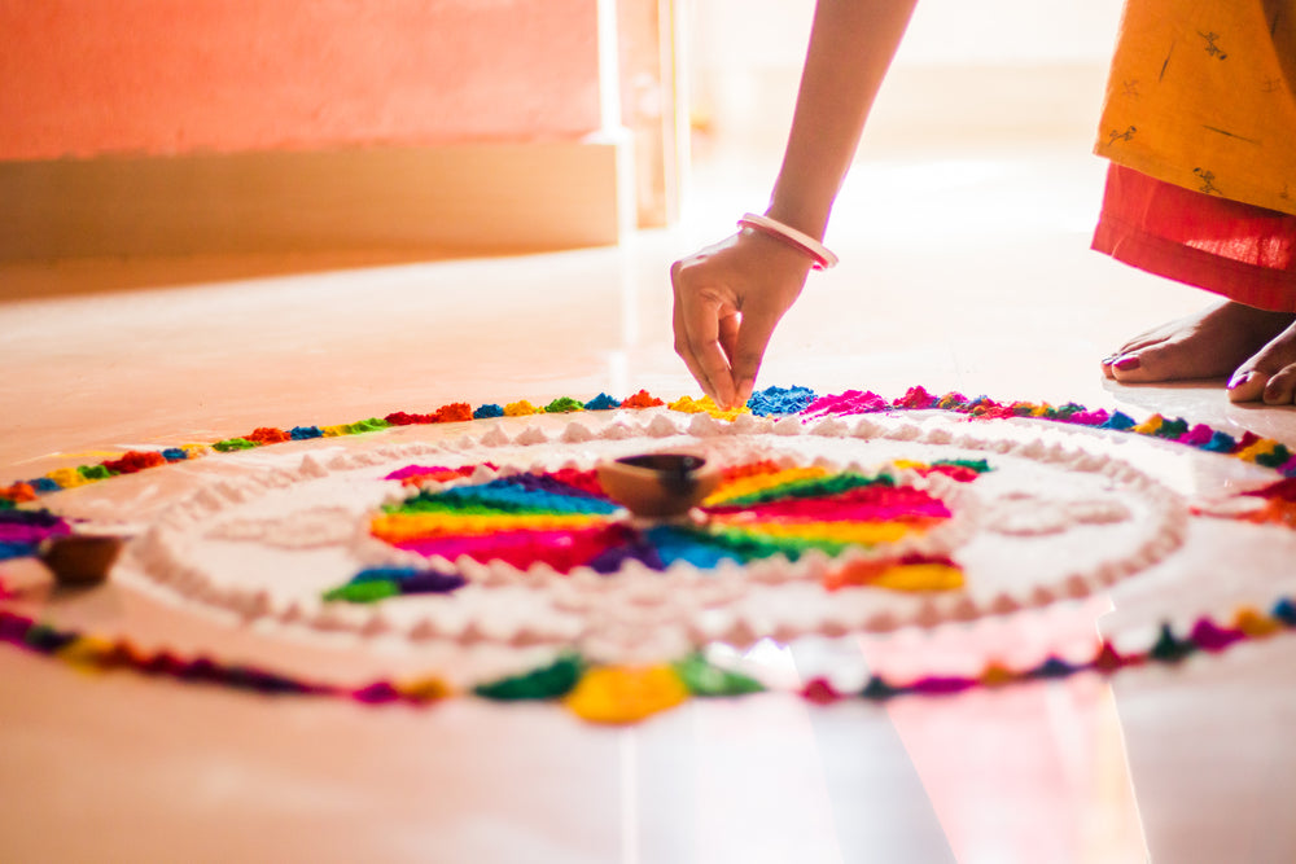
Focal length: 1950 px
Out of the small clay diya @ <659, 483> and the white bangle @ <791, 238>, closest to the camera is the small clay diya.
From where the picture was taken, the surface at <516, 718> is about 36.2 inches away.
Out of the surface at <1287, 258> and the surface at <962, 605>, the one further from the camera is the surface at <1287, 258>.
The surface at <744, 684> sits 36.6 inches from the camera.
